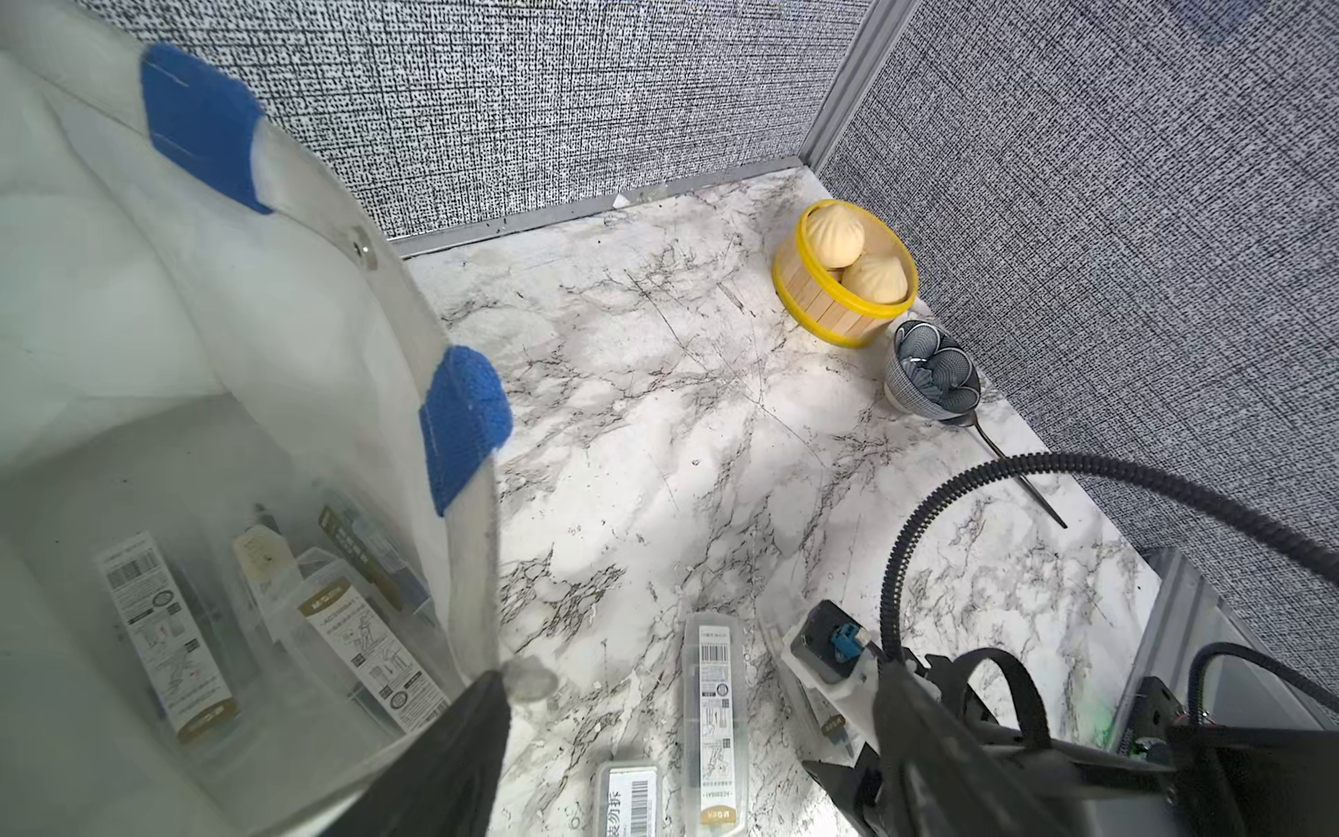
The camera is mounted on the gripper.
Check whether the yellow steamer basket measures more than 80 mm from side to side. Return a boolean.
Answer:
True
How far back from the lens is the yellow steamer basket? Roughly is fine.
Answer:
Maybe 524 mm.
